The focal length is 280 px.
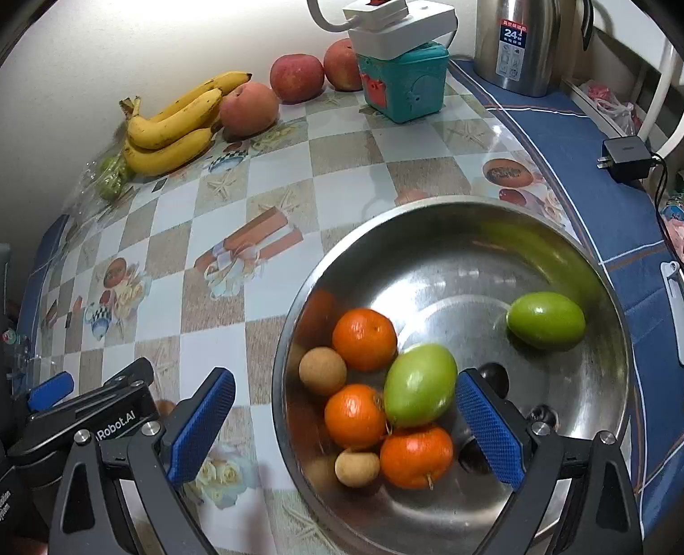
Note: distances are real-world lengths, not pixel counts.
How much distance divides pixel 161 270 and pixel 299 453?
223 mm

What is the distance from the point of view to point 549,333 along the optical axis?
12.8cm

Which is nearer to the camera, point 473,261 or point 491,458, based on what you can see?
point 491,458

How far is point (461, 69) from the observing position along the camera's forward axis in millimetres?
314

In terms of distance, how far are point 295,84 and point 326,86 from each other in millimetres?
67

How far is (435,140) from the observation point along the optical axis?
243mm

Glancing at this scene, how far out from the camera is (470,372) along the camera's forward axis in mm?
99

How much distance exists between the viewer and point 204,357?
0.625 feet

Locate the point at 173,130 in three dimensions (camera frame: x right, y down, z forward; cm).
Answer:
(-21.6, -19.4, 27.0)

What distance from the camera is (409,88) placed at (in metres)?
0.221

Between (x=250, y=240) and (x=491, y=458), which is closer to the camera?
(x=491, y=458)

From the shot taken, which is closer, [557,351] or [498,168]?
[557,351]

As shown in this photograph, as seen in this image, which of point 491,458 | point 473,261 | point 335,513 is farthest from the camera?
point 473,261

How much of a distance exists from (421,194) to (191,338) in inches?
8.80

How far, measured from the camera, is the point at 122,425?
0.279 feet

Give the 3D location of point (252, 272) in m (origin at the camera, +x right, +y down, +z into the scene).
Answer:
(-0.072, -0.004, 0.213)

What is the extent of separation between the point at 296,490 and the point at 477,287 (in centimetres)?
18.6

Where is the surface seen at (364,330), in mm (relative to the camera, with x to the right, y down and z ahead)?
(12, 29, 149)

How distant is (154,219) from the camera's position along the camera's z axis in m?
0.273

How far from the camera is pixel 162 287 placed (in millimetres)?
228

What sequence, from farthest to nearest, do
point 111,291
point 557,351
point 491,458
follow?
1. point 111,291
2. point 557,351
3. point 491,458

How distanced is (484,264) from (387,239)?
74mm

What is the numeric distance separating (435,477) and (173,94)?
56.5 centimetres
